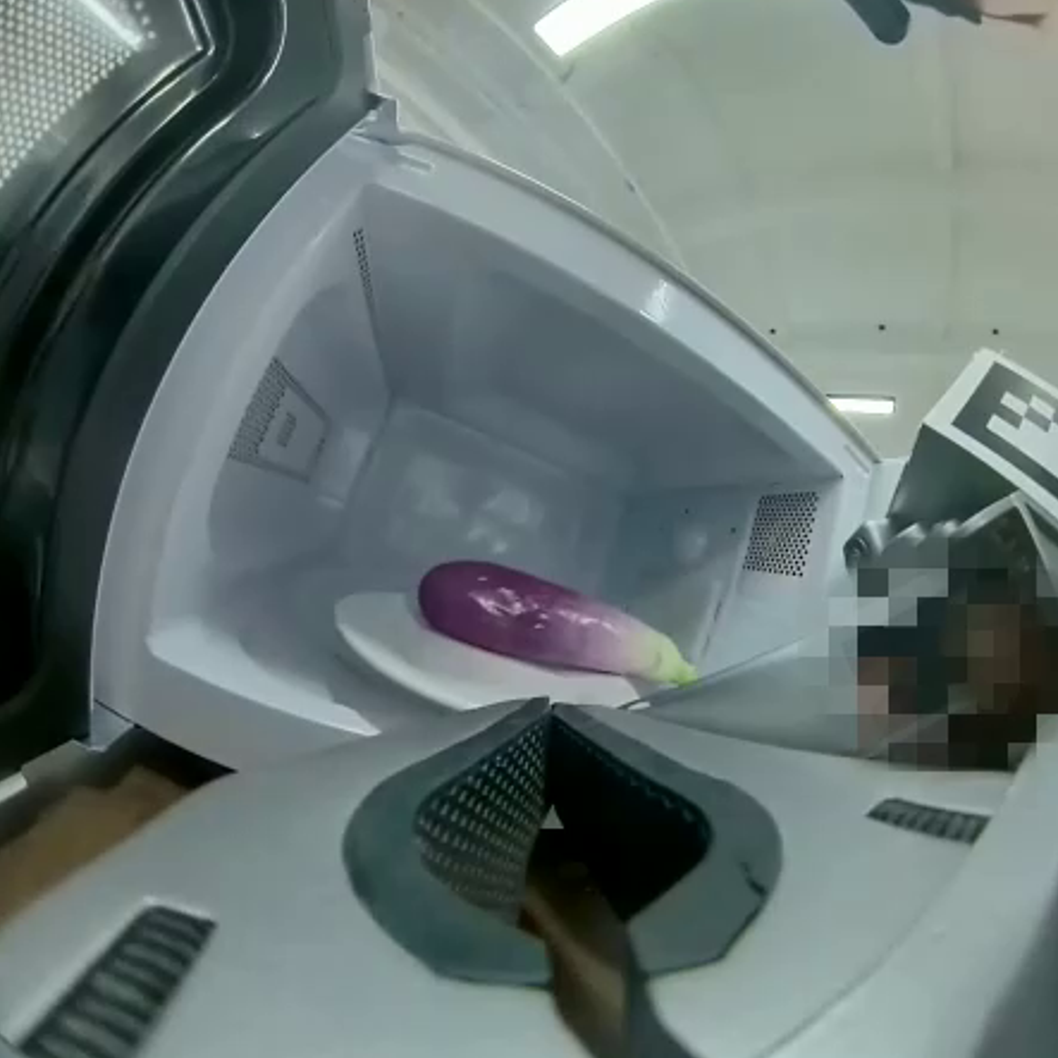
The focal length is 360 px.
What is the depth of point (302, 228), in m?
0.083
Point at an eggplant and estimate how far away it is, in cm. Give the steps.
Pixel: (497, 610)
Endpoints: (547, 663), (568, 592)
Size in the image = sqrt((568 - 547)**2 + (663 - 592)**2) = 74 px
Actual size ~ 4.0 cm
Distance = focal length * actual size / size in the image = 360 * 4.0 / 74 = 19.5 cm
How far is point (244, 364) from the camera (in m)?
0.086
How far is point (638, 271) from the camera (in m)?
0.130
